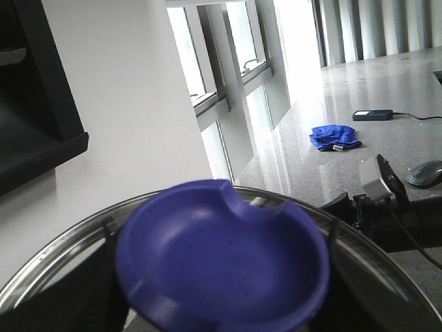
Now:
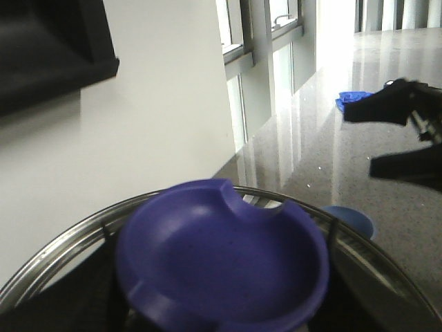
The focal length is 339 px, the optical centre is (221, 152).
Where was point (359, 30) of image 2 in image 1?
[325, 65]
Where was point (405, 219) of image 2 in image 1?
hidden
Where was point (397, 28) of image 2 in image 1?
[359, 58]
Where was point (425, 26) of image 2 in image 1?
[384, 54]
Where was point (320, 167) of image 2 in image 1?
hidden
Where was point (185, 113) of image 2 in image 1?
[163, 170]
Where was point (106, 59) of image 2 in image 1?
[75, 134]
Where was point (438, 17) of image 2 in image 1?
[395, 45]
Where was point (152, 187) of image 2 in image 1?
hidden
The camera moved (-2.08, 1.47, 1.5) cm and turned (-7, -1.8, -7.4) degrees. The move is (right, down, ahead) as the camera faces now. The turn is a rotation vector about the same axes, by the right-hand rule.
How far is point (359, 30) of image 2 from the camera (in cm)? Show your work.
Match in image 1: (325, 65)
Lens distortion: small
Without the rotation = (325, 65) rotated by (7, 1.8, 7.4) degrees = (355, 34)
Parallax in x = 355 − 359 = -4 px, too small to triangulate
Depth by eye ≈ 227.2 cm
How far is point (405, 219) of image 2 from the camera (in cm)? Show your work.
Match in image 1: hidden, so can't triangulate
Depth by eye ≈ 56.8 cm
